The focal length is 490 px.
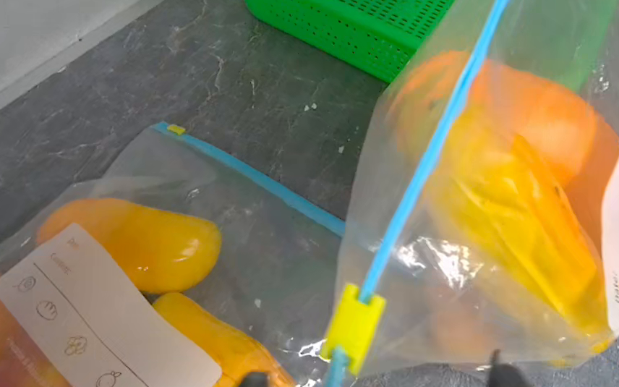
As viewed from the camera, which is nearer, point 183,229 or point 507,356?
point 507,356

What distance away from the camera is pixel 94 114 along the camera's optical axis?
0.461m

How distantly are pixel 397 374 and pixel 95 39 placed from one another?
0.421m

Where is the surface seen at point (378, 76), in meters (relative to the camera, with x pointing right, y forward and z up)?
(0.067, 0.445, 0.105)

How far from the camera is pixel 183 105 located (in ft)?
1.513

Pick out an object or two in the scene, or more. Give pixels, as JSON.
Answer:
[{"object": "yellow slider", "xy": [356, 325]}]

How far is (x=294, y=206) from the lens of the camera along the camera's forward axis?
1.292ft

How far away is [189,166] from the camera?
1.352ft

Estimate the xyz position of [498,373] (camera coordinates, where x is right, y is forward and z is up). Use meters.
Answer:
(0.036, 0.091, -0.031)

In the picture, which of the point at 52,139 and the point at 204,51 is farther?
the point at 204,51

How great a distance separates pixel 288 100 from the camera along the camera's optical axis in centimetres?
45.6

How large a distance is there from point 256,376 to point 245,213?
29.8 cm

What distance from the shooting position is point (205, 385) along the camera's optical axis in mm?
288

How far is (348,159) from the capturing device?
422mm

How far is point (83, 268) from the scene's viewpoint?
31.8cm

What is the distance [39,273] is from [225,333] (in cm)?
11.3
